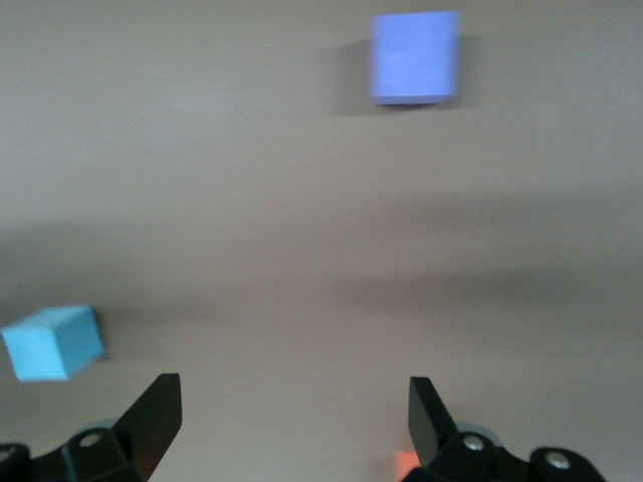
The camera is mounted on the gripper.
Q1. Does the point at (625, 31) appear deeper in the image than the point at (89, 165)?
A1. No

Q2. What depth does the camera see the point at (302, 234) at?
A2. 40.7 cm

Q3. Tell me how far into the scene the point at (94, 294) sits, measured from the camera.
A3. 45.5 cm

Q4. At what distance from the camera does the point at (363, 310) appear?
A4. 41.9 cm

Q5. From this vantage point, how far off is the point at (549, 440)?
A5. 42.9 cm

